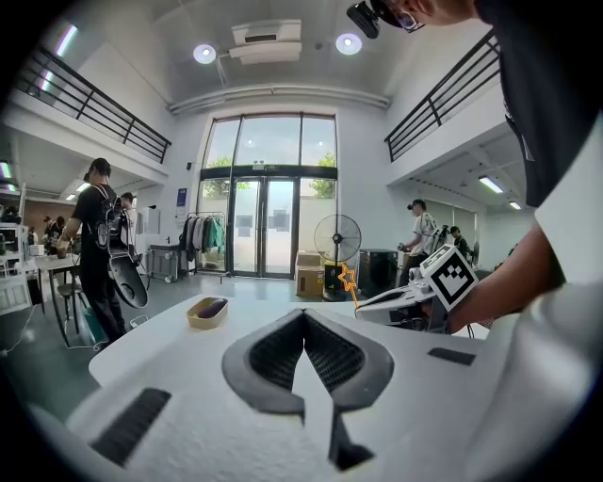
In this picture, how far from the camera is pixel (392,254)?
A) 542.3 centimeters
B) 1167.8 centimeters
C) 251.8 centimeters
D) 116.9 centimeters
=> C)
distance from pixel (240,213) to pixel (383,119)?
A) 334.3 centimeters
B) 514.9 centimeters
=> B)
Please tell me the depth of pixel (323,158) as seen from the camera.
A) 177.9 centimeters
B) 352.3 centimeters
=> B)
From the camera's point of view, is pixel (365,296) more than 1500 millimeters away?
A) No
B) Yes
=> B)
